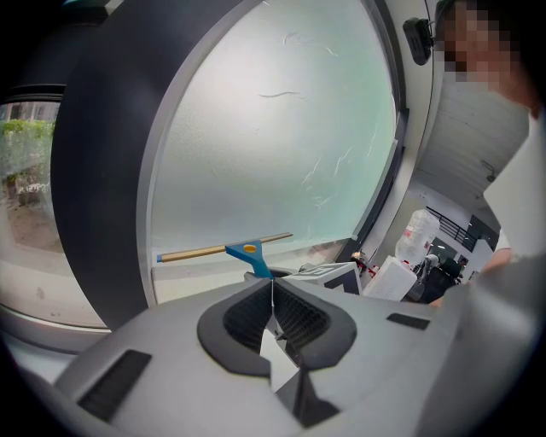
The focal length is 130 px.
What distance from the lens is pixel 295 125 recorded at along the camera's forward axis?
25.2cm

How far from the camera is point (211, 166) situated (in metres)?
0.197

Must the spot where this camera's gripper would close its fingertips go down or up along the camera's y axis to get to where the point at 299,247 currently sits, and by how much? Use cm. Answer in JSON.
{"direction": "down", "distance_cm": 7.9}

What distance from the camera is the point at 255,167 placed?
9.80 inches

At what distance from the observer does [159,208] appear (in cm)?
17.5

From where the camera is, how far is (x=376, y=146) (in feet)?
2.149

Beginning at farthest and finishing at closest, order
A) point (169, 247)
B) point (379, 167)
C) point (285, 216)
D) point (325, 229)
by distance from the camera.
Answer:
point (379, 167) → point (325, 229) → point (285, 216) → point (169, 247)

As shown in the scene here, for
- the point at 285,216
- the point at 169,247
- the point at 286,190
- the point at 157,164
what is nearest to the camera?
the point at 157,164

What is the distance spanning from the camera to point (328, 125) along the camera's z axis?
0.307m

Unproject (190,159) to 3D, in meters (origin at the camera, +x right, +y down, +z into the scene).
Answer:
(-0.125, -0.090, 0.172)

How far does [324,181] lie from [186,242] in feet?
1.463

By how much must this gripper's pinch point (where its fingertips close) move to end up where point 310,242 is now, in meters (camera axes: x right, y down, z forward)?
(0.183, 0.073, 0.492)

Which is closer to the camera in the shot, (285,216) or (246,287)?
(246,287)

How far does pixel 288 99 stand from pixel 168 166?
257mm

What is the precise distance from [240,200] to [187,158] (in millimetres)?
128

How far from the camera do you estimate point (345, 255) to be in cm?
135.5

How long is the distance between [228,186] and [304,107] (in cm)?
24.8

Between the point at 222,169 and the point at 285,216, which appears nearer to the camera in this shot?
the point at 222,169

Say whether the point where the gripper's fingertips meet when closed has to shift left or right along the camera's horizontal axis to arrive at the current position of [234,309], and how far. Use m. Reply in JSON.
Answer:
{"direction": "left", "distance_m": 0.029}

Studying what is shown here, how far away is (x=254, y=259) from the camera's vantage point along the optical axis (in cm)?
24.2

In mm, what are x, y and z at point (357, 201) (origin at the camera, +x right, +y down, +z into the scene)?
(644, -117, 843)

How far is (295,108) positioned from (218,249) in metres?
0.343

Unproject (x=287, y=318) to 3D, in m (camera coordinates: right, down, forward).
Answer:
(0.013, 0.077, 0.082)

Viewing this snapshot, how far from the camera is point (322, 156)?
14.02 inches

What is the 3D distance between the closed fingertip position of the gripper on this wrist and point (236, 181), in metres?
0.192

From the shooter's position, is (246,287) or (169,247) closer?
(246,287)

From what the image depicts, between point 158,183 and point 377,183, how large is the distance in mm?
1658
